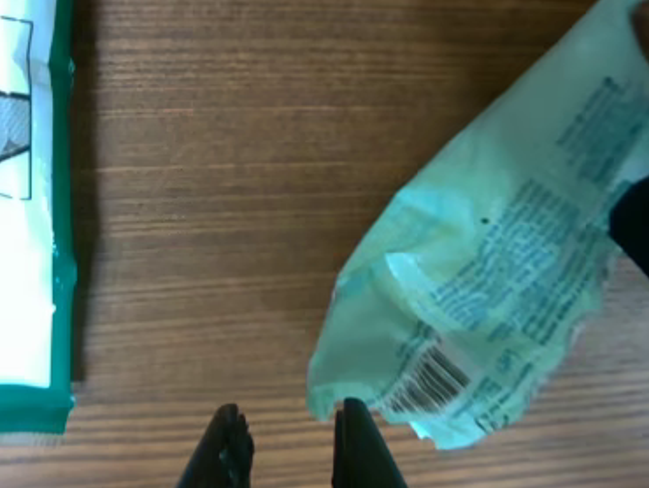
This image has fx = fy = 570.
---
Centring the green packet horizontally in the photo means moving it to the left.
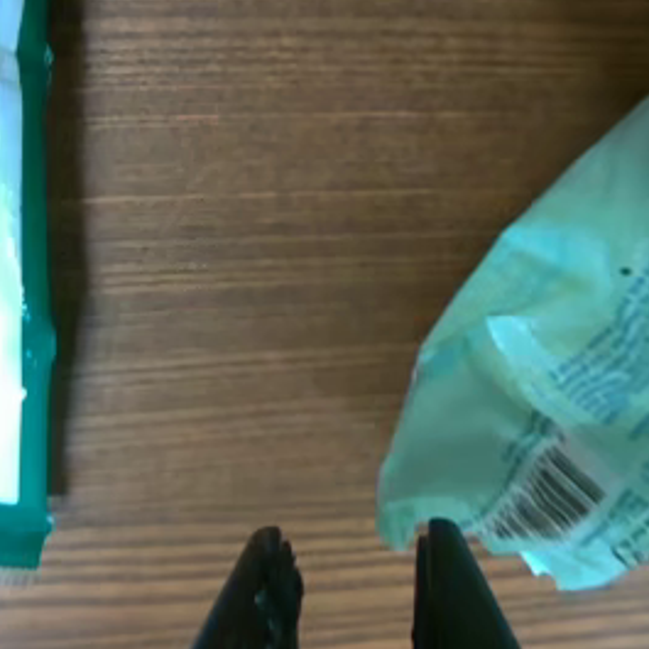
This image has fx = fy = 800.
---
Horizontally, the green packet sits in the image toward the right.
